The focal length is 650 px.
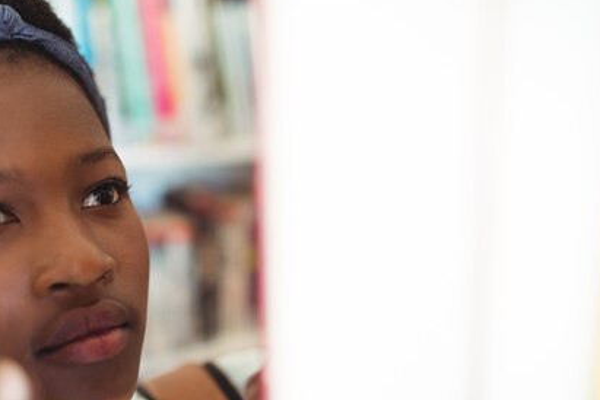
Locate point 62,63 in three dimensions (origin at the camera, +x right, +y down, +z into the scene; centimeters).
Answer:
(-17, -10, 47)

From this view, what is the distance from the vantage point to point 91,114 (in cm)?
48

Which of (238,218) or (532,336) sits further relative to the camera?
(238,218)

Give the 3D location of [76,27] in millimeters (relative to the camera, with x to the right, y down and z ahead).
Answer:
(-172, -133, 499)

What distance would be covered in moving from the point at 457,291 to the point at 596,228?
0.52 feet

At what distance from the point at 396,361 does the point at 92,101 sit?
34cm

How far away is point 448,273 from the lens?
596mm

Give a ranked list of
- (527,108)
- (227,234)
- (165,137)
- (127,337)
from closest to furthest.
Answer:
1. (127,337)
2. (527,108)
3. (165,137)
4. (227,234)

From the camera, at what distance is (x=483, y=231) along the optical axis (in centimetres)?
61

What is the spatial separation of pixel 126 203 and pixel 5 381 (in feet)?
0.51

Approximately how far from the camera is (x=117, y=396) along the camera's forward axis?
0.49 meters

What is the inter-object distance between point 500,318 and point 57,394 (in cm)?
40

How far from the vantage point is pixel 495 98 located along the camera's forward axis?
1.95 feet

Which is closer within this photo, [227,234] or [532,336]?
[532,336]

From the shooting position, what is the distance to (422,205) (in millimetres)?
578

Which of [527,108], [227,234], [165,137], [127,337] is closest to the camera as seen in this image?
[127,337]

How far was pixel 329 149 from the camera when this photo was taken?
531mm

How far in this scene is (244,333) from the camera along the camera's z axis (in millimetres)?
734

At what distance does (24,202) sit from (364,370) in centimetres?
32

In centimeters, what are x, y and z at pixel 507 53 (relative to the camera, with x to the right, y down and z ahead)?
(18, -13, 59)

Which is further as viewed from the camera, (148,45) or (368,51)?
(148,45)

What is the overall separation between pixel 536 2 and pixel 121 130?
38 centimetres

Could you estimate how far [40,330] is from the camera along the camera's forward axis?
0.44m
